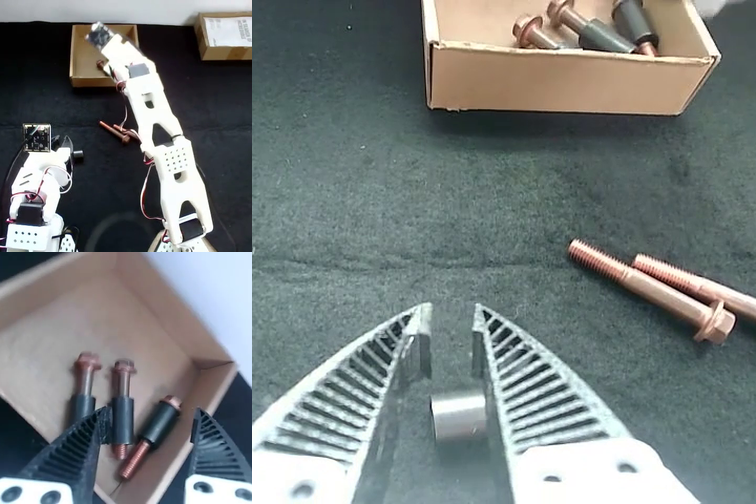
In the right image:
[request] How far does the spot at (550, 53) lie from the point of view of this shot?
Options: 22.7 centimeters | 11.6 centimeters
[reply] 22.7 centimeters
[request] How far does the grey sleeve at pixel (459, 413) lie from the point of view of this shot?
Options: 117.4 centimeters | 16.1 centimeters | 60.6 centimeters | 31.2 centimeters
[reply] 16.1 centimeters
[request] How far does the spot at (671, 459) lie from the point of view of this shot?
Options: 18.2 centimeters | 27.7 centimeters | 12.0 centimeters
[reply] 18.2 centimeters
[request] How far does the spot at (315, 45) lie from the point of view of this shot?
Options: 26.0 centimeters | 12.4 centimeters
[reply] 26.0 centimeters
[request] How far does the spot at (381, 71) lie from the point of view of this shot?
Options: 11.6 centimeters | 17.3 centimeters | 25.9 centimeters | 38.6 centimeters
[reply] 25.9 centimeters
